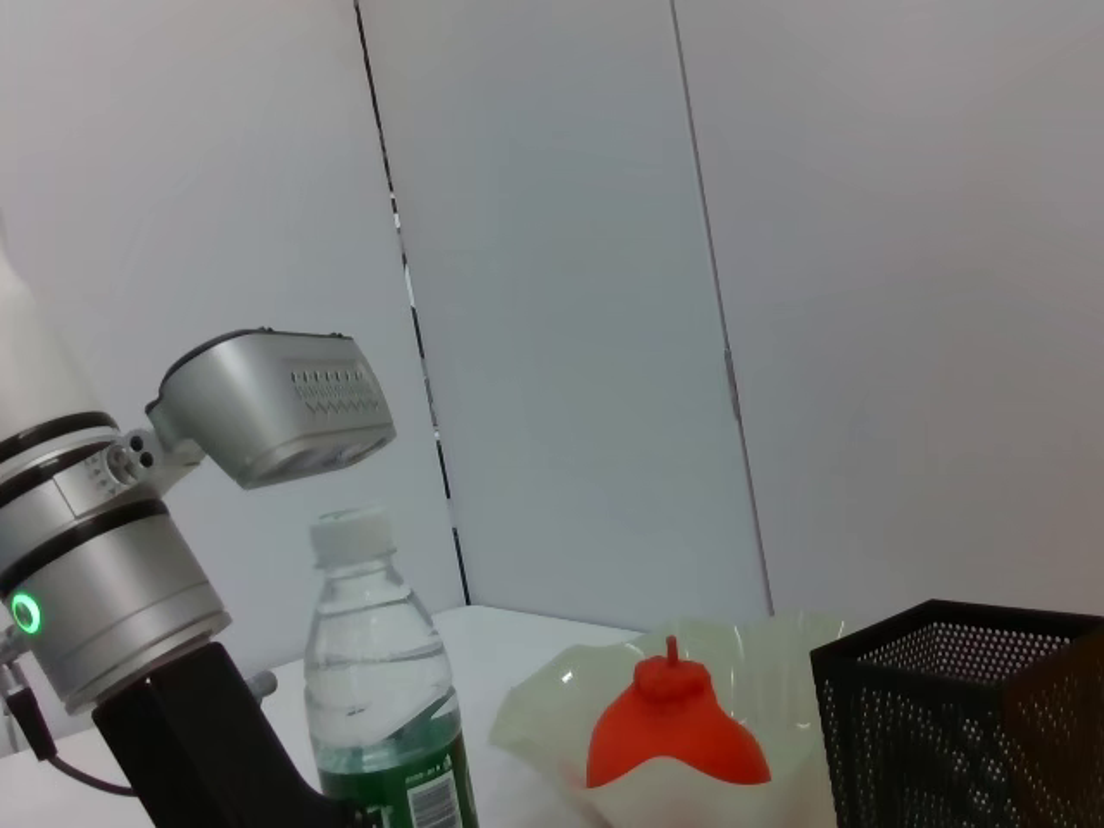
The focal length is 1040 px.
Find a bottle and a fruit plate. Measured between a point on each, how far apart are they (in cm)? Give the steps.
Bottle: pixel (382, 697), depth ≈ 40.8 cm
Fruit plate: pixel (756, 663), depth ≈ 60.2 cm
Offset in the image plane ≈ 18.4 cm
Depth offset = 60.2 - 40.8 = 19.4 cm
Straight-line distance = sqrt(offset in the image plane^2 + depth offset^2) = sqrt(18.4^2 + 19.4^2) = 26.7 cm
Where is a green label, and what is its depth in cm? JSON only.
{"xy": [426, 792], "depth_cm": 40.8}
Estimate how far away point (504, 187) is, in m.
0.87
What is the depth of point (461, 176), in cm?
91.5
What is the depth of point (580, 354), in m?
0.83
